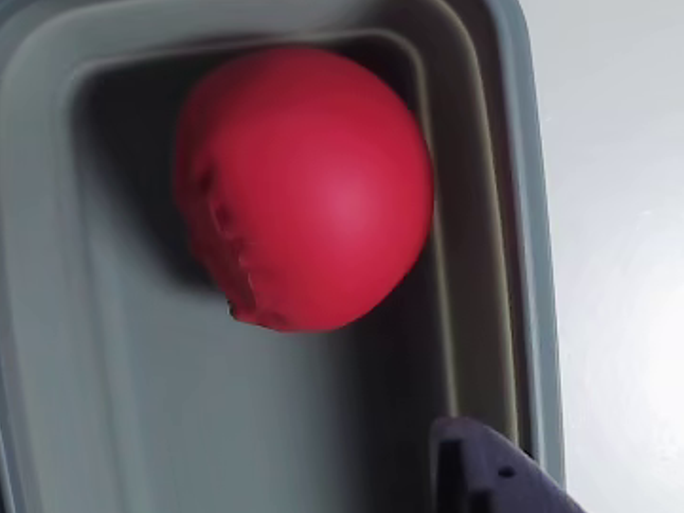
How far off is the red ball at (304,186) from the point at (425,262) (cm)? approximately 6.0 cm
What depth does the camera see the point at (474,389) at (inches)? approximately 9.6 in
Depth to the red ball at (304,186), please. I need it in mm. approximately 212 mm
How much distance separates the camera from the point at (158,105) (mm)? approximately 263 mm
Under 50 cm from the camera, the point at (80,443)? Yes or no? yes
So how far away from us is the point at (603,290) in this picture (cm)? approximately 29.1 cm
